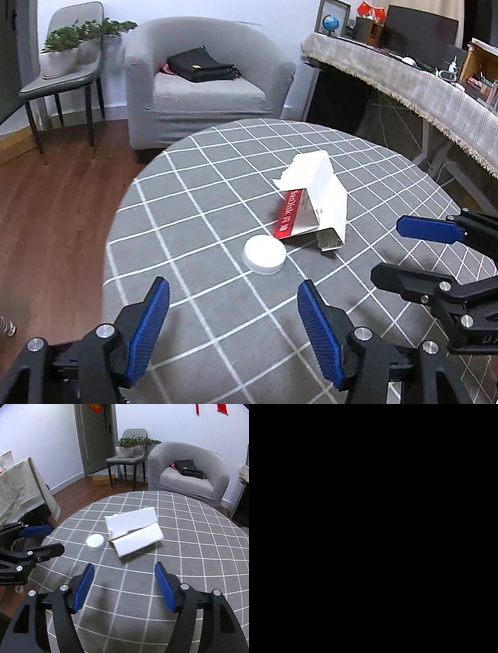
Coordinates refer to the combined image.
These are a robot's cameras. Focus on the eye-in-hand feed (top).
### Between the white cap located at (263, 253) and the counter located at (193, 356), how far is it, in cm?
About 8.5 cm

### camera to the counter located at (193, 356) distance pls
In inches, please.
About 4.7 in

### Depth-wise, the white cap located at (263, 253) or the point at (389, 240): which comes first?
The white cap located at (263, 253)

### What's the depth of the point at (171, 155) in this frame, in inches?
About 10.3 in

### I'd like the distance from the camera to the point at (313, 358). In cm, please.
About 13.0 cm

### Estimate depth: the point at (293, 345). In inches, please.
About 5.3 in

